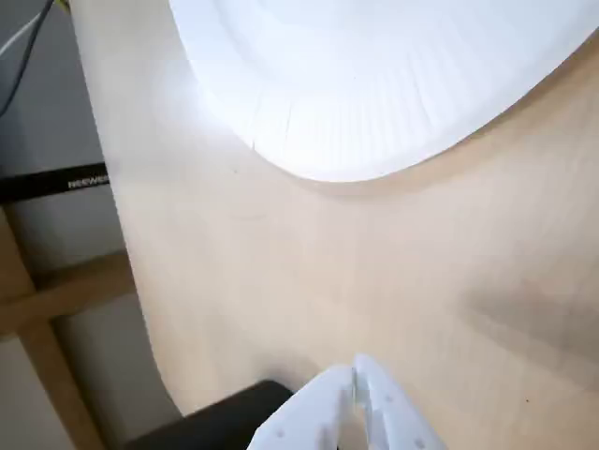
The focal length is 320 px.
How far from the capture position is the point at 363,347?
160mm

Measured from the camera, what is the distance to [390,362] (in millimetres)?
151
